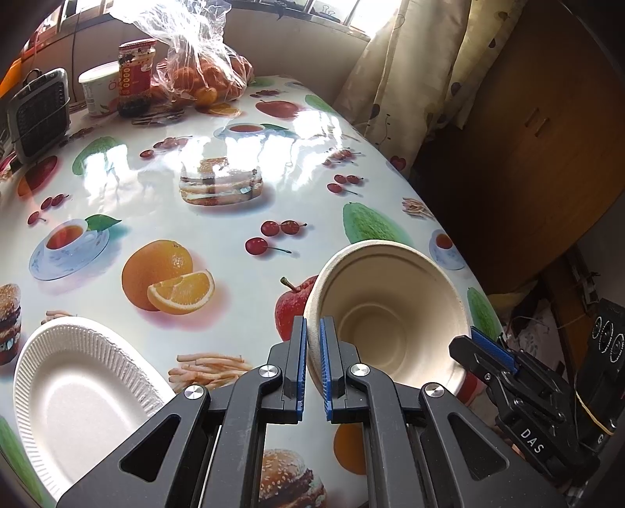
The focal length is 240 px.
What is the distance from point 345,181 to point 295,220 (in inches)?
4.43

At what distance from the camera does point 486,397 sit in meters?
0.20

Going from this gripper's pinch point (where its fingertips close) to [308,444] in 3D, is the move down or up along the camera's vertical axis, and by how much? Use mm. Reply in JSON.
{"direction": "down", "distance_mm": 95}

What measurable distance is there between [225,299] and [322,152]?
262 mm

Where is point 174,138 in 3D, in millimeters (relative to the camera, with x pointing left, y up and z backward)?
(183, 166, -254)

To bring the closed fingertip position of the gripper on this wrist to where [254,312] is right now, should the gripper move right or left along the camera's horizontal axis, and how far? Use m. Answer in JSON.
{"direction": "left", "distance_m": 0.043}

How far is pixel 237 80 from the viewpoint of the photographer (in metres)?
0.33

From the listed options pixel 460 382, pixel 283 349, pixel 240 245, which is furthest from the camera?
pixel 240 245

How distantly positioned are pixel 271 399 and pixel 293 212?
7.97 inches

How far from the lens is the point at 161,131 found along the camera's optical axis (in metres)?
0.26

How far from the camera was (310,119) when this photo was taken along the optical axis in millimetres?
383

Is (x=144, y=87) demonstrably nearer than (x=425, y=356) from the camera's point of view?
No

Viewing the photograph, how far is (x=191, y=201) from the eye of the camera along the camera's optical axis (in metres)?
0.21

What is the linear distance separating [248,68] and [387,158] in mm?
396

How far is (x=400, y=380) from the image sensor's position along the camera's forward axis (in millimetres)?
161

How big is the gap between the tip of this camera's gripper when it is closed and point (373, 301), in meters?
0.07

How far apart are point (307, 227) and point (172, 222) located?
0.13 meters

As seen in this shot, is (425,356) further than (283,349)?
Yes

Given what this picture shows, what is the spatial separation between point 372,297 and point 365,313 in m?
0.01

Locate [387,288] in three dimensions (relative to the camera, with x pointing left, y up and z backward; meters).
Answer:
(-0.059, -0.020, -0.177)

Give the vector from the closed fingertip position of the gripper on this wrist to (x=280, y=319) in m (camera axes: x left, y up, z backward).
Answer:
(0.024, -0.010, -0.052)

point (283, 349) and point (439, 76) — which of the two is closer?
point (283, 349)

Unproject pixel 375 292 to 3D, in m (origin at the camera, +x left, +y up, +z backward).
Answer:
(-0.049, -0.022, -0.177)

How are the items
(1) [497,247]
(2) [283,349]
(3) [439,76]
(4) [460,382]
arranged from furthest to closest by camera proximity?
1. (1) [497,247]
2. (3) [439,76]
3. (4) [460,382]
4. (2) [283,349]

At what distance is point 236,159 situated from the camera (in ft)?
0.87

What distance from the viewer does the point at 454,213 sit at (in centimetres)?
85.6

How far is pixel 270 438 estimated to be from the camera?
13.1 cm
